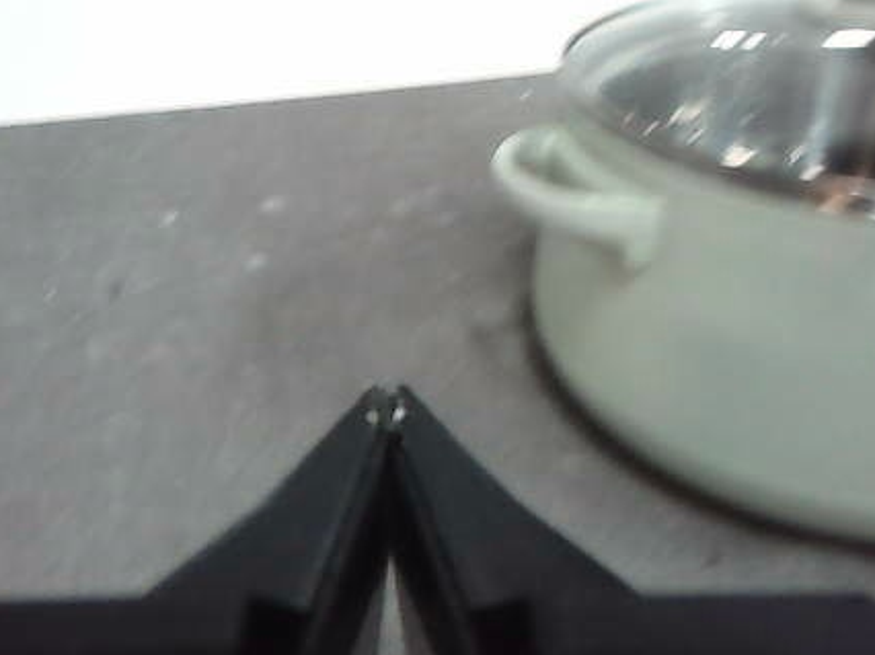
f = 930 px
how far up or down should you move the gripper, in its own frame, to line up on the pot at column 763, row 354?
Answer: 7 cm down
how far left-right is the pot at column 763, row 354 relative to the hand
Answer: 12 cm to the right
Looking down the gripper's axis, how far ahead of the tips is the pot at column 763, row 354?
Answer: about 15 cm
